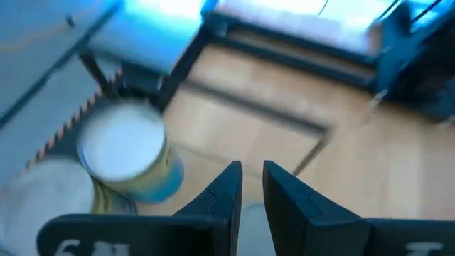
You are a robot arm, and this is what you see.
Relative to the jaws, the side-to-side position of the white-topped can at pixel (125, 153) is 4 inches left.
